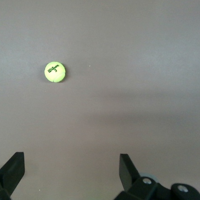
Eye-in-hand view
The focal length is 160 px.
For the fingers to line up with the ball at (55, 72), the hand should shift 7.7 centimetres to the left.
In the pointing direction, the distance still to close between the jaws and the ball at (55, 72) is 36.9 centimetres.
